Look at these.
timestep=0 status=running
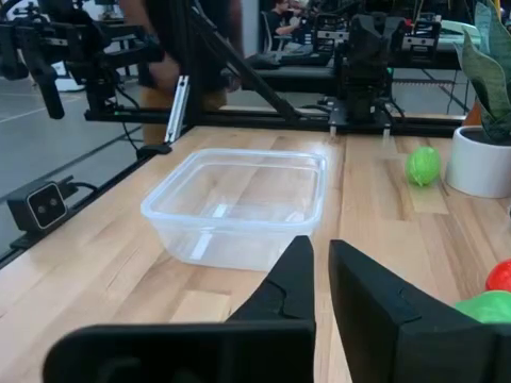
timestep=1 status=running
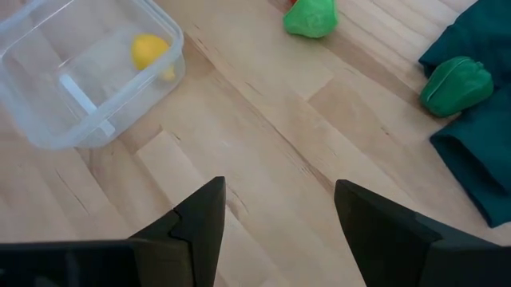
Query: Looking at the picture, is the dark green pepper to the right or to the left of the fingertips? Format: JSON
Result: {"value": "right"}
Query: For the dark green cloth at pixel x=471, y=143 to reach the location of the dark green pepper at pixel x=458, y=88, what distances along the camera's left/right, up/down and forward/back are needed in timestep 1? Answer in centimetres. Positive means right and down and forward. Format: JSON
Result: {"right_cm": -0.4, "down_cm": -5.1, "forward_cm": 0.9}
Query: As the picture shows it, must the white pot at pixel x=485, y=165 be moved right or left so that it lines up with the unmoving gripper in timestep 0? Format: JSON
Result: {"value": "left"}
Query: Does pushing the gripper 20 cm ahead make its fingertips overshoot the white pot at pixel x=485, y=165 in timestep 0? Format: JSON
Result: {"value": false}
